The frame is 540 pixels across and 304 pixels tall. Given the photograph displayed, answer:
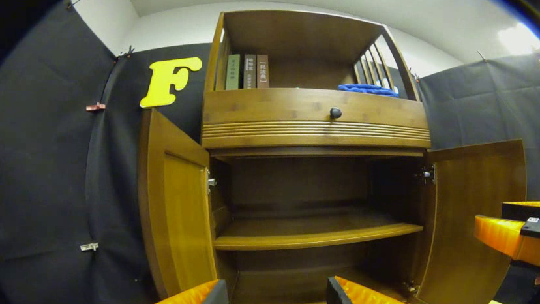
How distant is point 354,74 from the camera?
0.91 m

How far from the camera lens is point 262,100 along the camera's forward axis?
45.1 cm

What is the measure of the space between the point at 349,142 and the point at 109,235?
1044mm

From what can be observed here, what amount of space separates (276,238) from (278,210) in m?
0.31

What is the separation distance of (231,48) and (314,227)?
84.1cm

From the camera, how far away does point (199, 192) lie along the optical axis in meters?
0.35

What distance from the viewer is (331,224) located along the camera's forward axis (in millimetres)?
550

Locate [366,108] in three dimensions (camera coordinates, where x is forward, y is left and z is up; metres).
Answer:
(0.451, -0.225, 0.124)

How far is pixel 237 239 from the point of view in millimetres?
442

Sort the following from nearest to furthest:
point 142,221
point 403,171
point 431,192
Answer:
point 142,221
point 431,192
point 403,171

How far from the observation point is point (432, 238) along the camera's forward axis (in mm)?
363

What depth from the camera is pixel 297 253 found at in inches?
28.98

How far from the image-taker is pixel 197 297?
0.323 feet

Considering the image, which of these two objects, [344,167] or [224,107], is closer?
[224,107]

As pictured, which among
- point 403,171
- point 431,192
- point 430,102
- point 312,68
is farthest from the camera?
point 430,102

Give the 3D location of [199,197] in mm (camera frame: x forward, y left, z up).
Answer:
(343, 124, -89)

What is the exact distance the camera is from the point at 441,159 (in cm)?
37.7

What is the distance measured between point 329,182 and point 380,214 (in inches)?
9.81

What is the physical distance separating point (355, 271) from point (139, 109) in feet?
4.10

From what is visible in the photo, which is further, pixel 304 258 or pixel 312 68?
pixel 312 68

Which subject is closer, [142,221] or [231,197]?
[142,221]

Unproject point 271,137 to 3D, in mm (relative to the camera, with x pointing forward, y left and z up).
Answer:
(430, -3, 33)

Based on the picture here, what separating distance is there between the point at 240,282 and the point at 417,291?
63.1 centimetres
